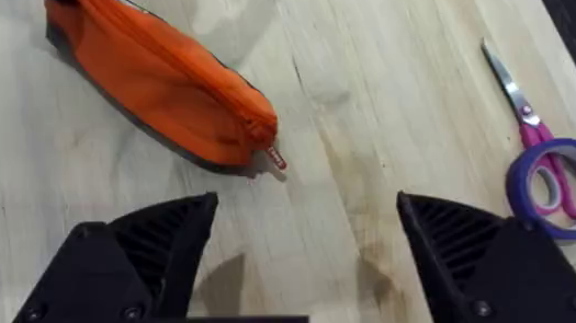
1. At what distance from the camera does the spot at pixel (545, 84) appear in millimetres? Roughly is fine.
Approximately 434 mm.
2. At what distance from the camera does the tape roll located at (563, 188) appear in millimetres? Roughly is fine.
Approximately 388 mm.
3. At what distance from the camera does the spot at pixel (60, 231) appear in millimetres? Roughly is fine.
Approximately 339 mm.
4. At what distance from the camera does the spot at pixel (149, 170) appear in millimetres? Roughly is fine.
Approximately 361 mm.
5. At what distance from the camera does the spot at pixel (572, 104) appear in millimetres? Roughly is fine.
Approximately 430 mm.
6. At what distance from the camera does the spot at pixel (342, 283) appear in millimetres? Roughly is fine.
Approximately 349 mm.
7. what is distance between the tape roll located at (563, 188) and the spot at pixel (342, 283)
Answer in millimetres. Roughly is fine.
Approximately 243 mm.
8. The spot at pixel (20, 170) is how far from the camera in millimetres? Roughly is fine.
Approximately 350 mm.
